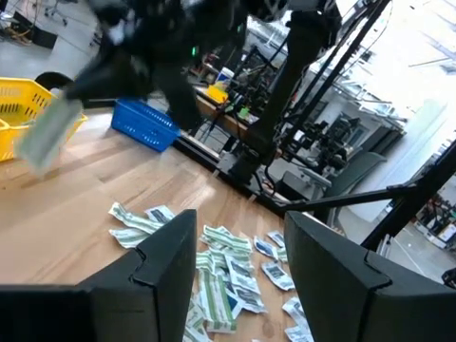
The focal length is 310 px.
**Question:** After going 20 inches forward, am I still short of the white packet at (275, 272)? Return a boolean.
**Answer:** False

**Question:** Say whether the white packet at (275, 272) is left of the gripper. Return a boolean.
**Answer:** False

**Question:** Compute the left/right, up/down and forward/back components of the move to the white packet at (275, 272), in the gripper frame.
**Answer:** 3.5 inches right; 10.5 inches down; 12.7 inches forward

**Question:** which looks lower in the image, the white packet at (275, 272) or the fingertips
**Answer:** The white packet at (275, 272)

